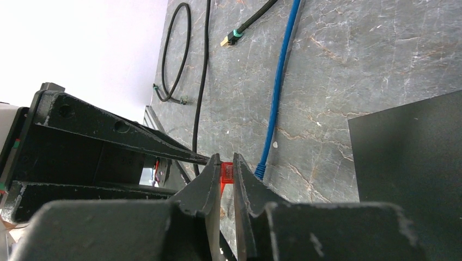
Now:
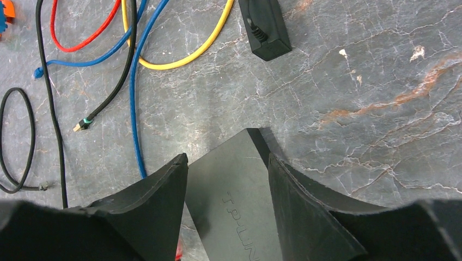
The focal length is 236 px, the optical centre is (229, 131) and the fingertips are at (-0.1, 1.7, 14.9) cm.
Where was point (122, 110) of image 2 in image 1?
[282, 19]
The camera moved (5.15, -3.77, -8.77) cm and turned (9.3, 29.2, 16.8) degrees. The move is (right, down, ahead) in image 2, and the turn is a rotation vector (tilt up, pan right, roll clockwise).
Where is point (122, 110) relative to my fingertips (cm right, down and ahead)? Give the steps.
Same point in image 1: (282, 19)
Lens distortion: small
With the camera's turn undone = (282, 19) rotated by (-9.3, -29.2, -16.8) degrees = (131, 66)
Shift in y = 66 − 110 = -44 px
Pixels from centre = 66 − 131 = -65 px
Depth = (focal length × move down − pixels from centre × move ahead) / shift = (236 × (-3.77) − (-65) × (-8.77)) / (-44) = (-889.72 − 570.05) / (-44) = -1459.77 / (-44) = 33.2 cm
Right of the camera ≈ -15.2 cm
Down from the camera ≈ -3.0 cm
From the fingertips = (right, down, depth) − fingertips = (-15.2, -3.0, 33.2) − (-0.1, 1.7, 14.9) = (-15.1, -4.7, 18.3) cm
Is that point where the fingertips would close? no
